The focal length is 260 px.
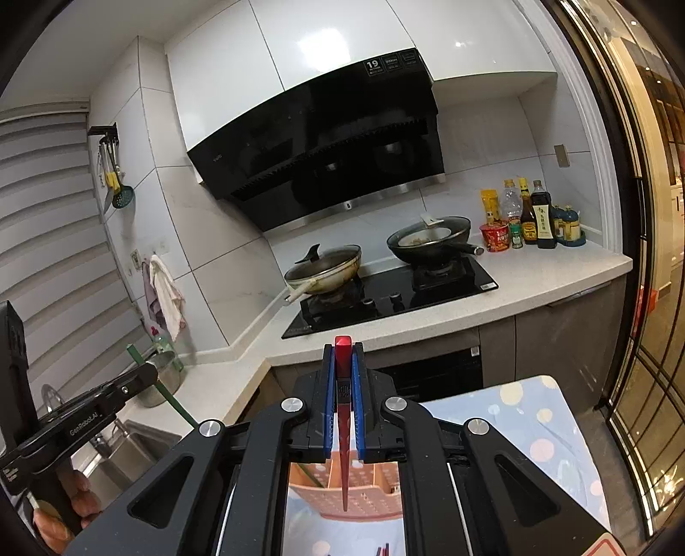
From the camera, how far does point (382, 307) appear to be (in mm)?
893

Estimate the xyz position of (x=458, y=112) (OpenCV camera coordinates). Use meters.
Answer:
(0.520, -0.797, 0.930)

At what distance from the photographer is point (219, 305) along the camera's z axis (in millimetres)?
887

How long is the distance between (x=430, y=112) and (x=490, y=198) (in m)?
0.523

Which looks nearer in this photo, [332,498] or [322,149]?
[332,498]

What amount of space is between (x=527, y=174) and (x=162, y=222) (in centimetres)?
155.3

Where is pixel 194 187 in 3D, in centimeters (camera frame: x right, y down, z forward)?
(-58.2, -38.9, 86.1)

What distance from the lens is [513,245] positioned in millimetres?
939

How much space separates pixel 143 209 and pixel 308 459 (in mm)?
1049

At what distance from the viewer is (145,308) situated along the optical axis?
36.39 inches

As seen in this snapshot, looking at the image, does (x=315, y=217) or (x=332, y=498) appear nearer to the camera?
(x=332, y=498)

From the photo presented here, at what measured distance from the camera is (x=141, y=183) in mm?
703

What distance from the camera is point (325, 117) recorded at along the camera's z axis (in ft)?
2.399

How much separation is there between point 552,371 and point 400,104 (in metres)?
1.042

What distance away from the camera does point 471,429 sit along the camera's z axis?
63 millimetres

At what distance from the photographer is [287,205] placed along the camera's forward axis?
1.125m

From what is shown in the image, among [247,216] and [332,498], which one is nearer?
[332,498]

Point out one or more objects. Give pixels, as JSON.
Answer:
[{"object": "red chopstick", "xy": [343, 364]}]
